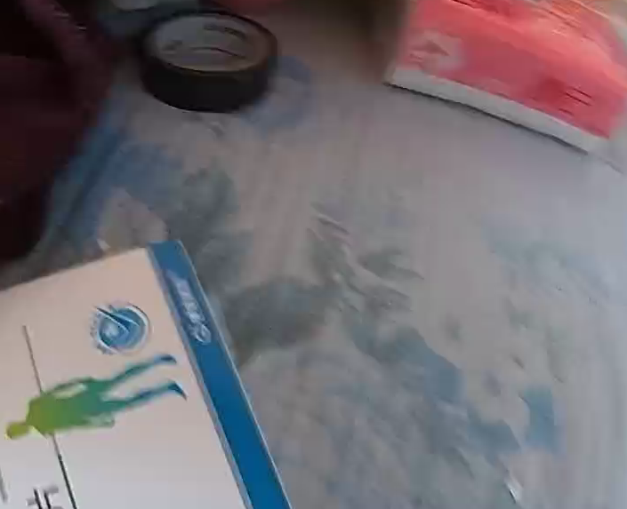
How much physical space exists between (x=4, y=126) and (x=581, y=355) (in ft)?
0.693

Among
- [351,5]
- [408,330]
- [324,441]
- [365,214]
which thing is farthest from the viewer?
[351,5]

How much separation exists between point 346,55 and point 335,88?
0.032m

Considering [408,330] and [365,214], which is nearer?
[408,330]

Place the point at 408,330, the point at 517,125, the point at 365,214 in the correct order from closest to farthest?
the point at 408,330
the point at 365,214
the point at 517,125

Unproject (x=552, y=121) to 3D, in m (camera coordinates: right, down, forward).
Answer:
(0.125, -0.074, 0.260)

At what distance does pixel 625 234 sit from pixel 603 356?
0.085 m

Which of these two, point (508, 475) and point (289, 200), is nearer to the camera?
point (508, 475)

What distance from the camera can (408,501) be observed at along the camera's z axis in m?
0.146

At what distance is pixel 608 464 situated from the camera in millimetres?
173

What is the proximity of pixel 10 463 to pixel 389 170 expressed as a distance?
0.575 feet

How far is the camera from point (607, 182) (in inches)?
10.79

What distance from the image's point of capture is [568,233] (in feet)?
0.772

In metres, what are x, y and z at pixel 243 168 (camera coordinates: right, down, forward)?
(-0.025, -0.033, 0.204)

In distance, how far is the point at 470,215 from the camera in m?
0.221

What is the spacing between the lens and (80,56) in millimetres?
149

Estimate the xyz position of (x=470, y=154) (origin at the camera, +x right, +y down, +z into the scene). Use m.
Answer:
(0.074, -0.049, 0.245)

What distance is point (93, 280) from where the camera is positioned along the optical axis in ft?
0.465

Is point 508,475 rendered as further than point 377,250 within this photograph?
No

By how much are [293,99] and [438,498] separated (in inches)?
6.67

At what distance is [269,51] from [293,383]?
144 millimetres

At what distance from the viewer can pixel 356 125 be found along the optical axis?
0.235 meters

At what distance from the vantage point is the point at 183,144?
0.205 m
